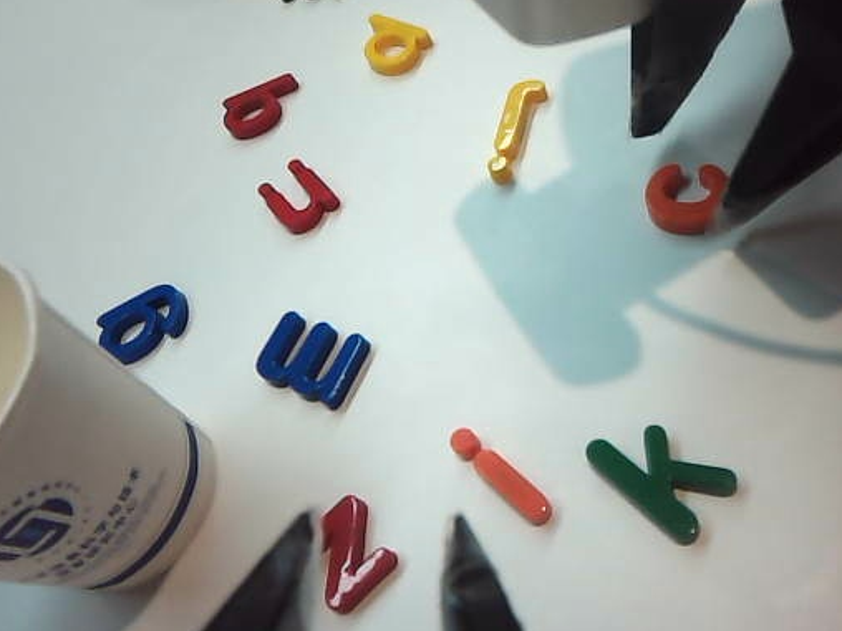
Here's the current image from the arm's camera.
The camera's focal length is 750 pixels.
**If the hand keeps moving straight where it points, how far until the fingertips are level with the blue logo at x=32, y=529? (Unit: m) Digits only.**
0.05

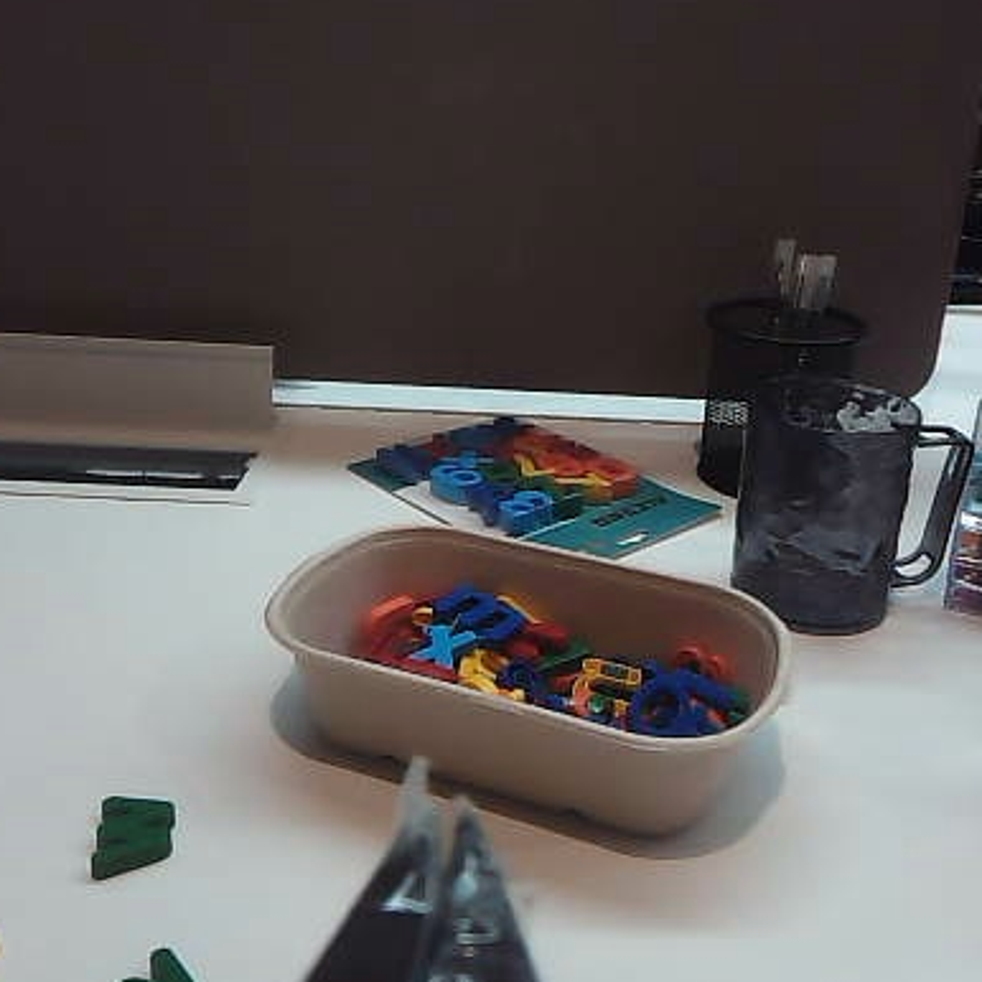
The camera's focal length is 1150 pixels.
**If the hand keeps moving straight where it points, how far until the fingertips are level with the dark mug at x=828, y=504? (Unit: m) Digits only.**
0.34

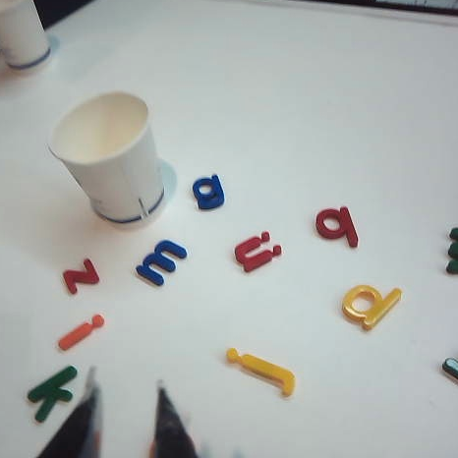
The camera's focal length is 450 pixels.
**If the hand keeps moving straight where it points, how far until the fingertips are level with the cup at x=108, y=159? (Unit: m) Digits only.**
0.19

